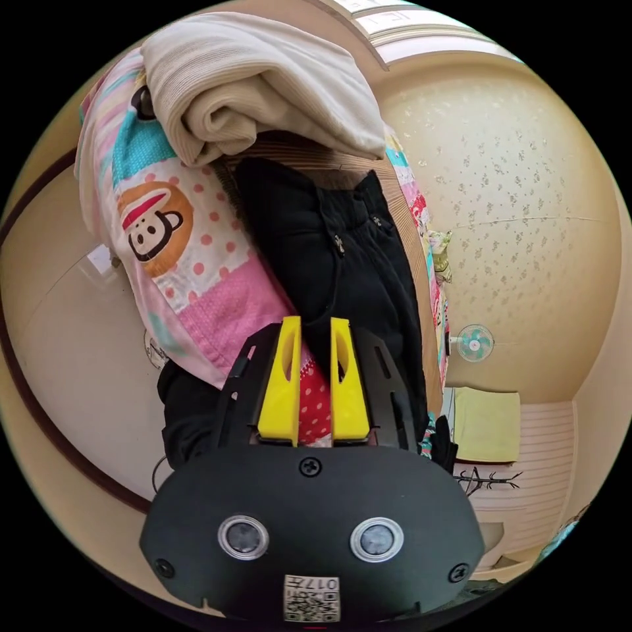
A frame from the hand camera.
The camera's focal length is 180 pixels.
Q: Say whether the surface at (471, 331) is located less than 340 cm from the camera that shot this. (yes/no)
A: Yes
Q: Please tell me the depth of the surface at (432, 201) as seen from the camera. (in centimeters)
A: 124.1 cm
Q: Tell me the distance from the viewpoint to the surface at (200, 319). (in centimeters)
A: 14.6 cm
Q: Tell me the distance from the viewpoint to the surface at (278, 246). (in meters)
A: 0.165 m
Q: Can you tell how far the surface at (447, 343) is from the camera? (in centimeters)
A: 165.4 cm
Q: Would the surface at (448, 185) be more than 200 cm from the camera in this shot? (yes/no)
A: No
